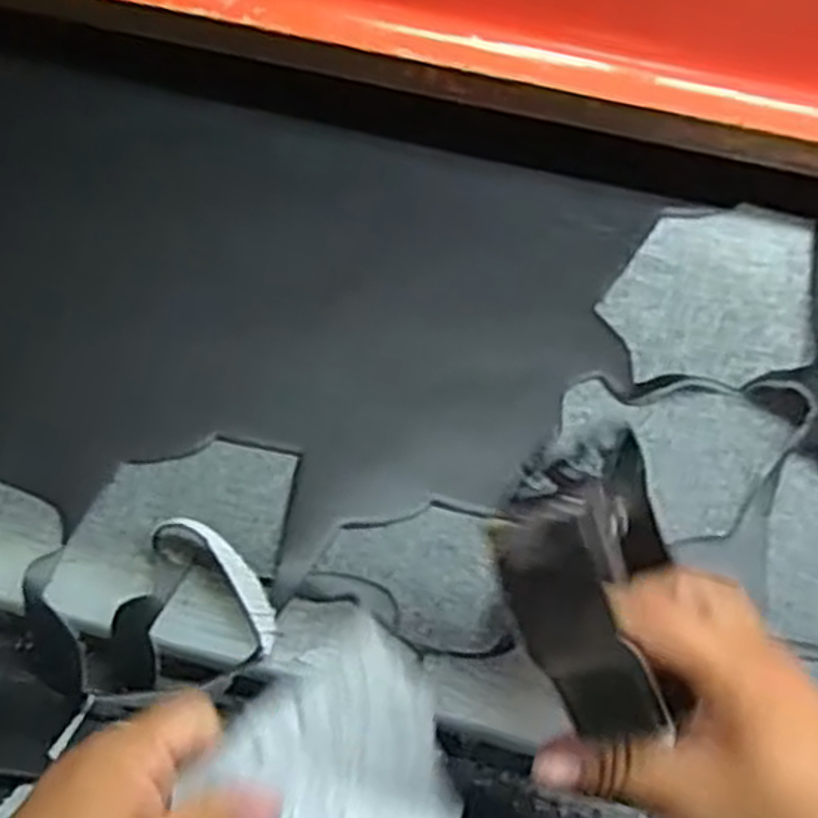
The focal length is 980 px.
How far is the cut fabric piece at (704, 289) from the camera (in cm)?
54.5
